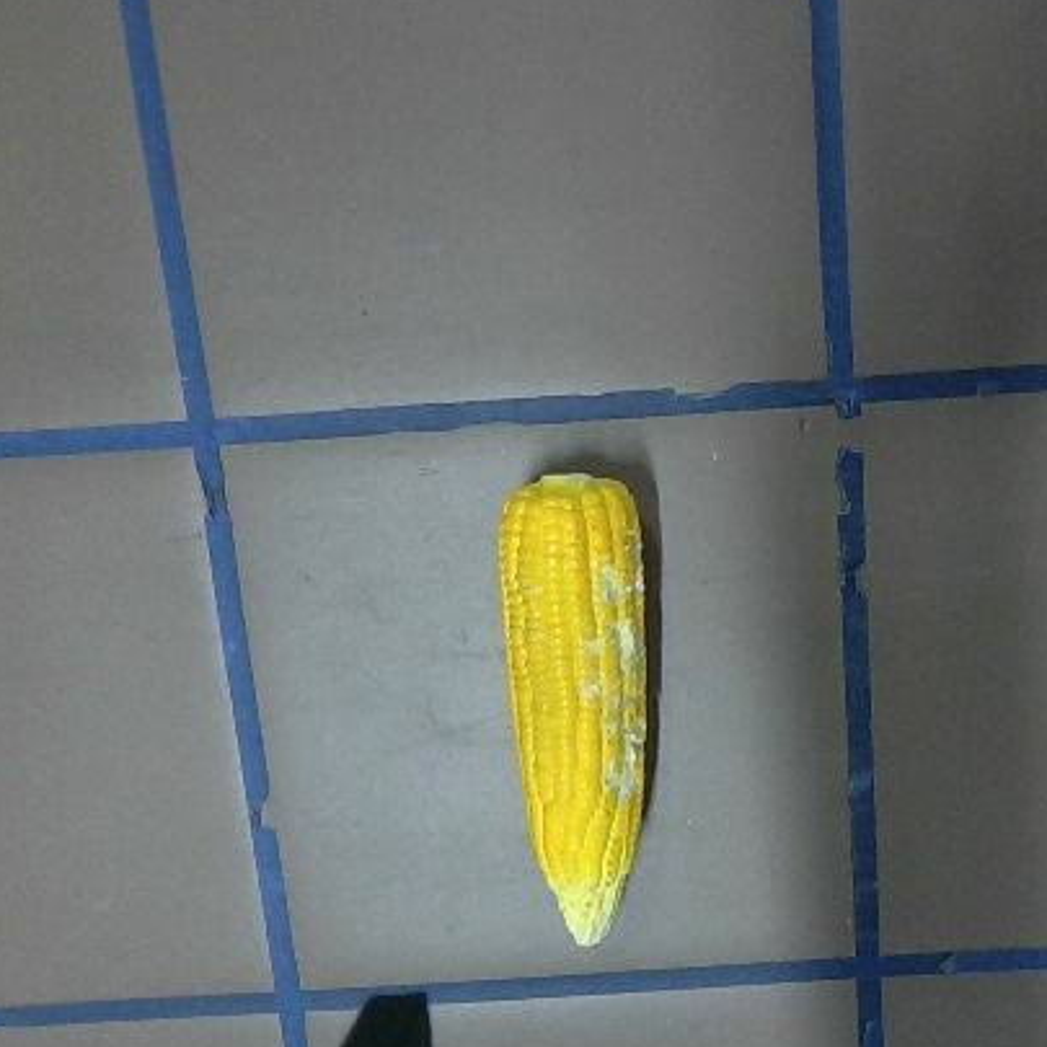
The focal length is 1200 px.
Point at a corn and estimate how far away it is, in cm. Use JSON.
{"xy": [570, 539], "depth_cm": 41.0}
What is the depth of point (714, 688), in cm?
47.0
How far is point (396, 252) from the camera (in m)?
0.430
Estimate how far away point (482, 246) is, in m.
0.430
